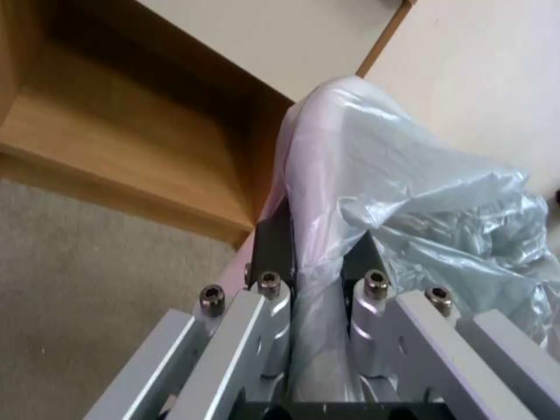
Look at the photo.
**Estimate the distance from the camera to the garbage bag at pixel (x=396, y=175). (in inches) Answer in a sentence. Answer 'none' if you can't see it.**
The camera sees the garbage bag at pixel (x=396, y=175) at a depth of 5.4in.

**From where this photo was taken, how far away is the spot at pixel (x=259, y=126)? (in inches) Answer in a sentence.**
As far as I can tell, the spot at pixel (x=259, y=126) is 23.9in from the camera.

